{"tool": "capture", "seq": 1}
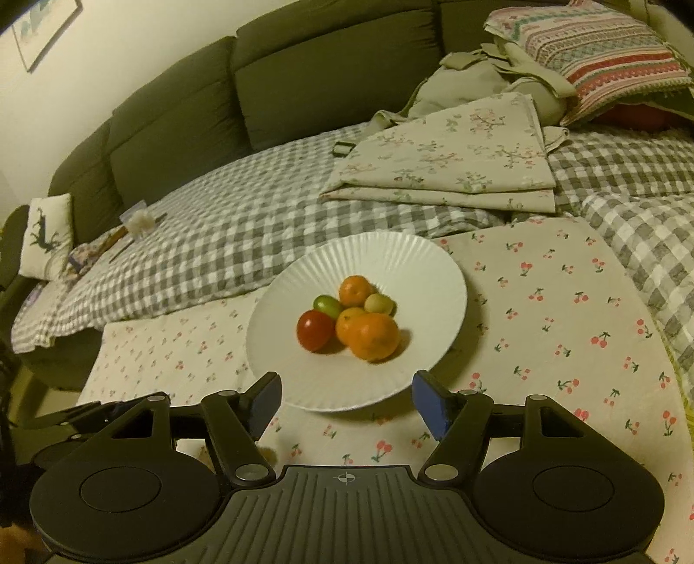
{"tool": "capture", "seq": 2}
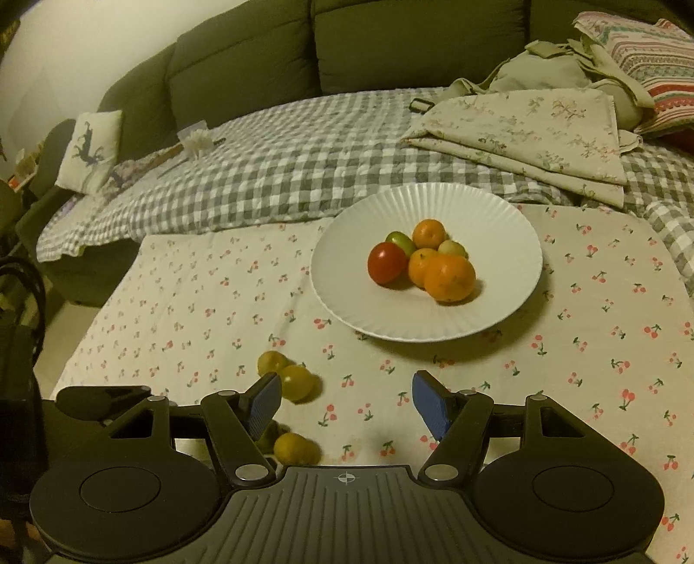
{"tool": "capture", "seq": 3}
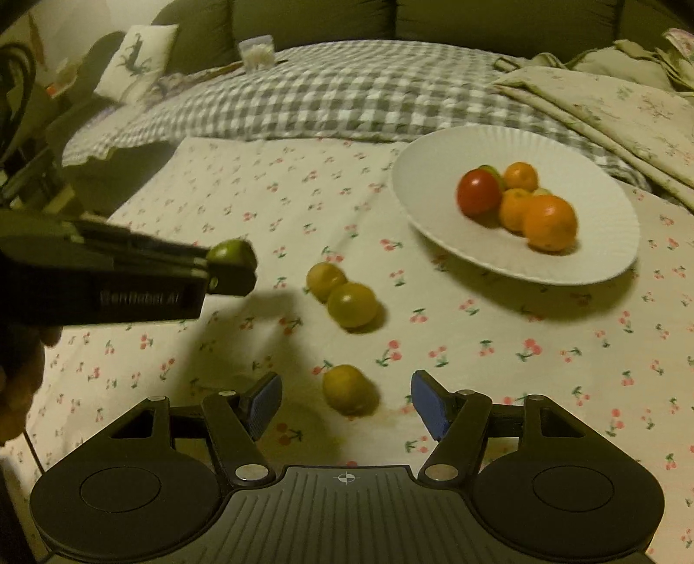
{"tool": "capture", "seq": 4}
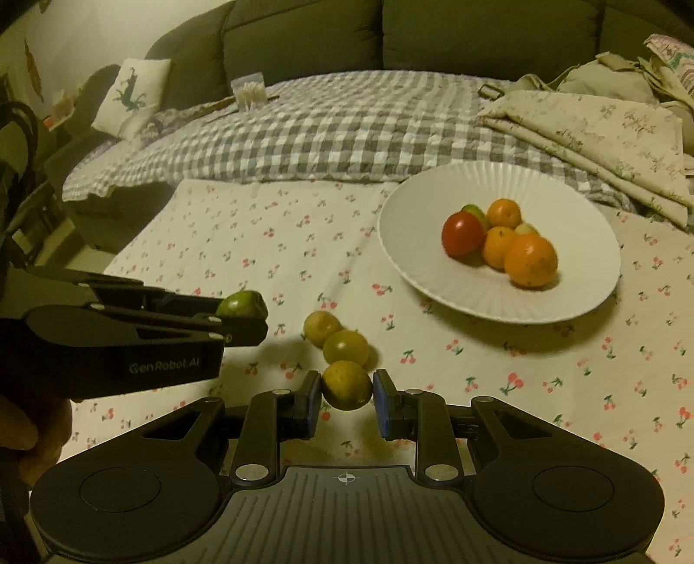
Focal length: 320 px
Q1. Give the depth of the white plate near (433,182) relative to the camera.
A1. Around 30.3 cm.

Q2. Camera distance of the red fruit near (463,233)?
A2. Somewhere near 24.3 cm.

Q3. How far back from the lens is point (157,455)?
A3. Roughly 5.6 cm.

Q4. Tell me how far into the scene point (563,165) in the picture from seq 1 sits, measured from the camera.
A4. Looks like 32.2 cm.

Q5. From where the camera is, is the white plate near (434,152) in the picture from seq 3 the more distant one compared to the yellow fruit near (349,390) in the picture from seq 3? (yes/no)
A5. yes

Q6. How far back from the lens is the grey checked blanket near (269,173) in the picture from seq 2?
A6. 44.0 cm.

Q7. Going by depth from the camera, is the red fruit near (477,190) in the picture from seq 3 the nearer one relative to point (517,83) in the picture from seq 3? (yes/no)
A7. yes

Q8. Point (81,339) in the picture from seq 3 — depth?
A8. Around 24.4 cm.

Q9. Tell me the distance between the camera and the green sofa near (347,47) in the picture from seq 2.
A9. The green sofa near (347,47) in the picture from seq 2 sits about 66.5 cm away.

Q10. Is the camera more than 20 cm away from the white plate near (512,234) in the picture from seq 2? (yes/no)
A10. yes

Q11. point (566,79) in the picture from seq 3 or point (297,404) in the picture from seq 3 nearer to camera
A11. Pretty sure it's point (297,404) in the picture from seq 3.

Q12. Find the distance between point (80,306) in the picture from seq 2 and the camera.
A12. Depth: 113.5 cm.

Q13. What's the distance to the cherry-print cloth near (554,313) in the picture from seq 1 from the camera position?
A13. It's roughly 24.1 cm from the lens.

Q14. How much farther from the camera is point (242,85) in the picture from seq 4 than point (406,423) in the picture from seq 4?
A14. It's 45.5 cm farther away.

